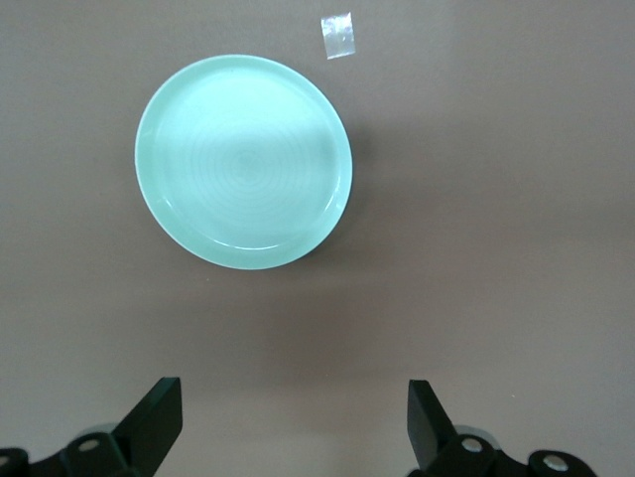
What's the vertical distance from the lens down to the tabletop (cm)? Around 34.8 cm.
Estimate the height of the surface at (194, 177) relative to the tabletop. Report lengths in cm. Around 0.0 cm.
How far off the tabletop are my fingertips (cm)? Around 22.0 cm.
